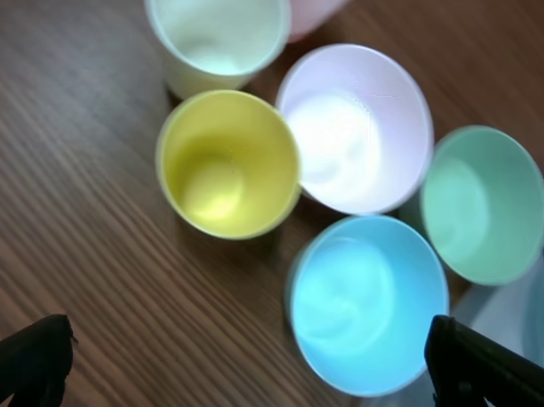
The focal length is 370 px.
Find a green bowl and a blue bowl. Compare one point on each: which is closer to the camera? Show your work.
Green bowl: at (485, 205), depth: about 32.8 cm
Blue bowl: at (366, 286), depth: about 29.2 cm
Comparison: 29.2 < 32.8
Closer to the camera: blue bowl
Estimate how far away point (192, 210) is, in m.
0.263
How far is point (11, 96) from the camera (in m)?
0.242
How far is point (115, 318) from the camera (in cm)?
24.7
